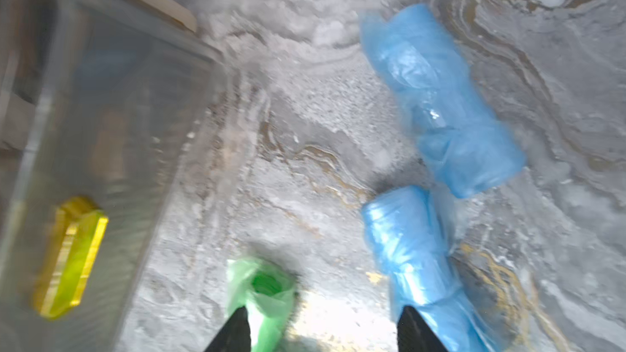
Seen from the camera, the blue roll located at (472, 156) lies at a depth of 0.139 meters.
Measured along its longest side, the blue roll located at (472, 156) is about 0.095 meters.
